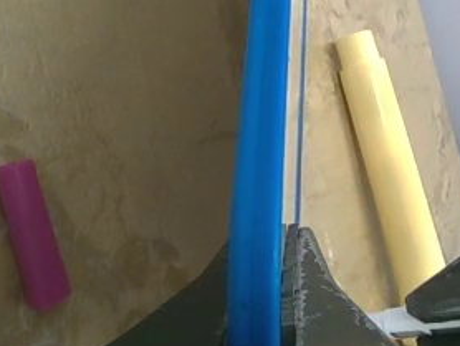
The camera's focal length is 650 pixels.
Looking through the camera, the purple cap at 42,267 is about 0.18 meters away.
